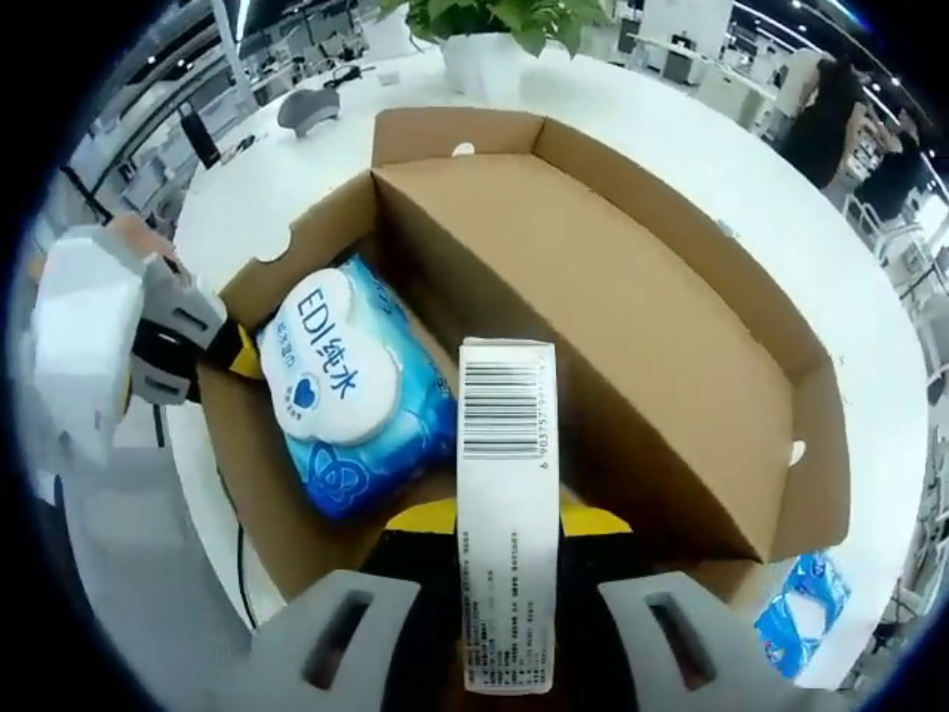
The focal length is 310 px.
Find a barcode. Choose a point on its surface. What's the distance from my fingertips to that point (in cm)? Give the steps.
Where the fingertips would meet: pixel (524, 490), depth ~ 12.8 cm
Barcode: pixel (498, 392), depth ~ 8.5 cm
Ahead = object depth - fingertip depth = 8.5 - 12.8 = -4.3 cm
Right of the fingertips ~ -1.1 cm
Down from the fingertips ~ -4.7 cm
Distance = sqrt(ahead**2 + right**2 + down**2) = sqrt((-4.3)**2 + (-1.1)**2 + (-4.7)**2) = 6.5 cm
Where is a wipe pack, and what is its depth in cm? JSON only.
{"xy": [364, 401], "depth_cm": 13.0}
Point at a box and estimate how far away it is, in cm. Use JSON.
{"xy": [539, 236], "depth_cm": 14.1}
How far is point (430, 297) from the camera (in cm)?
18.7
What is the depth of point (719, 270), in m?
0.166
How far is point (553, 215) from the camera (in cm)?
16.0
